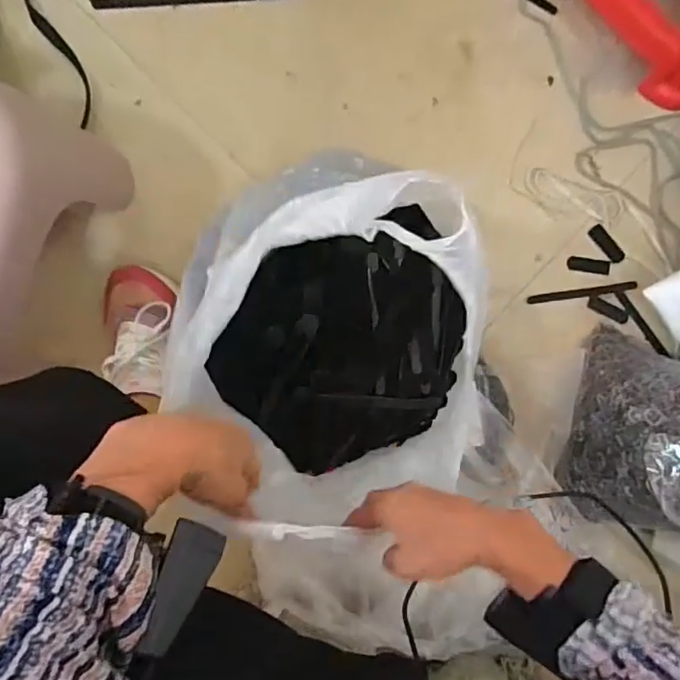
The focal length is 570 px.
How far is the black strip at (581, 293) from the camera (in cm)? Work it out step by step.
Edges: (526, 301), (637, 285)
Actual size ≈ 14.0 cm
Size in pixels = √((637 − 526)² + (301 − 285)²) = 112 px
Distance = focal length × actual size / size in pixels = 570 × 14.0 / 112 = 71.2 cm
